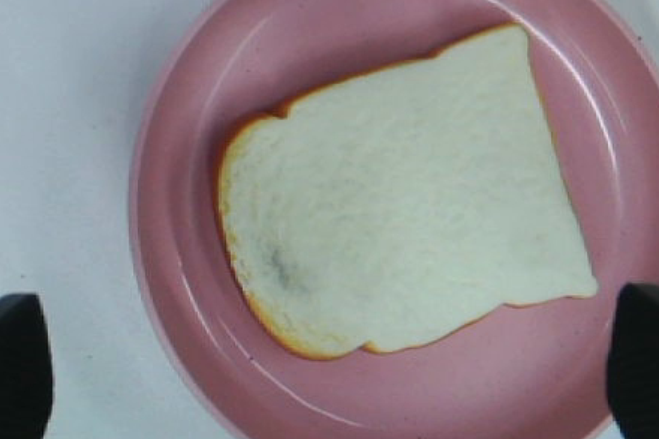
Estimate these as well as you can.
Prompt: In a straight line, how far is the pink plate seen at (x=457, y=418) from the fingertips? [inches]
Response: Approximately 7.7in.

